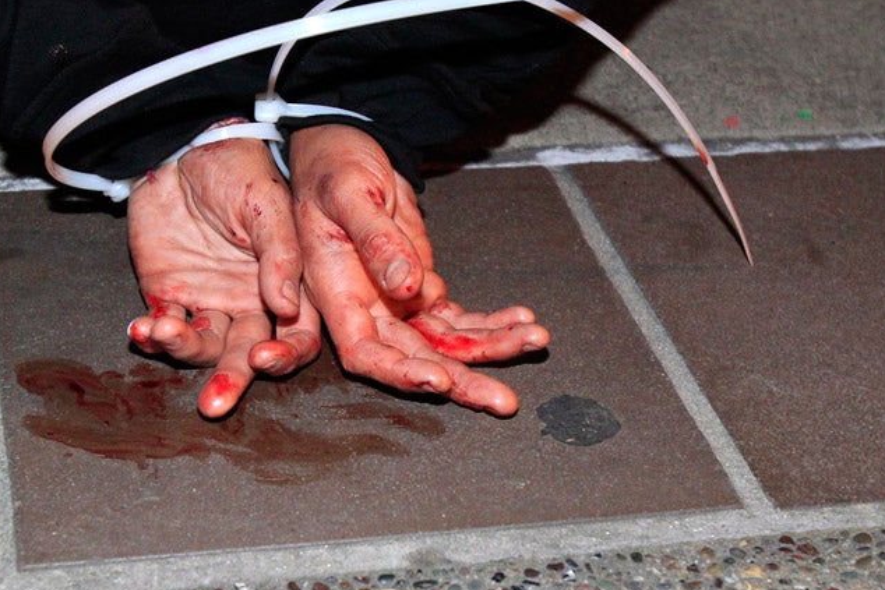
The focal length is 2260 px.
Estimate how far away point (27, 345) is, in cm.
136.3
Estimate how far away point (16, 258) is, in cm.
143.8
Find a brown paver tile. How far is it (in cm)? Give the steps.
Pixel: (321, 416)
Edges: (9, 405), (679, 405)
Span in the image = 679 - 9 = 670 px
Real span ≈ 39.0 cm
Depth = focal length * real span / span in the image = 2260 * 39.0 / 670 = 131.6 cm
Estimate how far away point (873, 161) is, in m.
1.60
